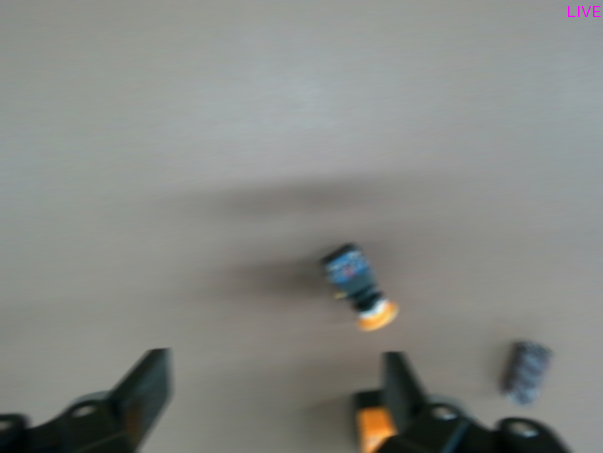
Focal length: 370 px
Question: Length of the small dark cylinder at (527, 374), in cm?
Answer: about 6.8 cm

